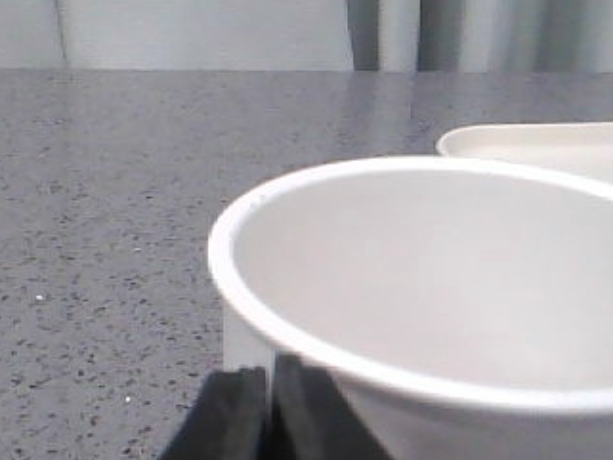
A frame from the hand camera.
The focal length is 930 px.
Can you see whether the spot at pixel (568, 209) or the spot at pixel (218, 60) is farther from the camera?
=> The spot at pixel (218, 60)
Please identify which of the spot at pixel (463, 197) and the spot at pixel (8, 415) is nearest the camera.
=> The spot at pixel (463, 197)
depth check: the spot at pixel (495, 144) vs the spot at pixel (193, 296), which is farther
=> The spot at pixel (495, 144)
